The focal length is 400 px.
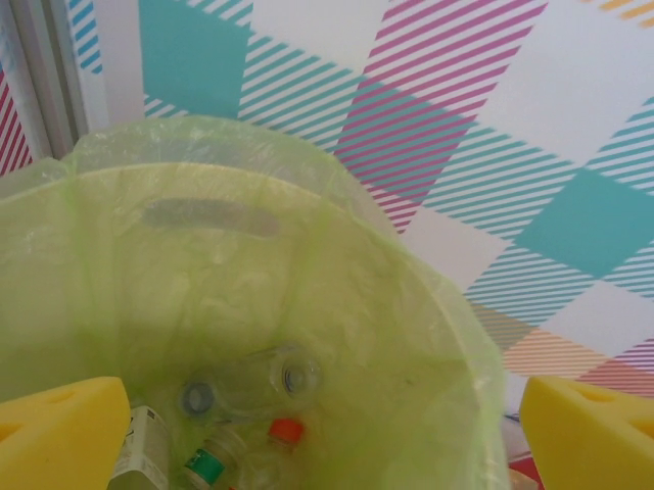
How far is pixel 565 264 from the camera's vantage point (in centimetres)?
35.4

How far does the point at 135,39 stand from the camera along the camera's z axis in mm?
316

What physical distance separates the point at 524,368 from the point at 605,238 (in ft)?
0.68

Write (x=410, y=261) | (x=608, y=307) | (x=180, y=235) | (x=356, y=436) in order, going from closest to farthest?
(x=410, y=261)
(x=180, y=235)
(x=356, y=436)
(x=608, y=307)

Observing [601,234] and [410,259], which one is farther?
[601,234]

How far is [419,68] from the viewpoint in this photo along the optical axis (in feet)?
0.90

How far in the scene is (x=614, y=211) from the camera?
30.8 centimetres

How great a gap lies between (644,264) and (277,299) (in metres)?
0.31

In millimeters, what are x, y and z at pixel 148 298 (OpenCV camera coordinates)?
(-132, 40, 305)

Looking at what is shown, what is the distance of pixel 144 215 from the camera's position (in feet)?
0.82

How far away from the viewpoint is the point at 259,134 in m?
0.23

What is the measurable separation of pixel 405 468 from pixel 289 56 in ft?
0.93

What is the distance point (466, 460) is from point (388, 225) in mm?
130

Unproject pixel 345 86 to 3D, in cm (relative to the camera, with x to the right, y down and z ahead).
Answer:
(1.8, -11.9, 29.8)

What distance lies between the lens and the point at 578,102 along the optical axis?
262 mm

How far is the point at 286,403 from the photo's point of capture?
1.263ft

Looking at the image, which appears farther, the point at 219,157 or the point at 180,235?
the point at 180,235
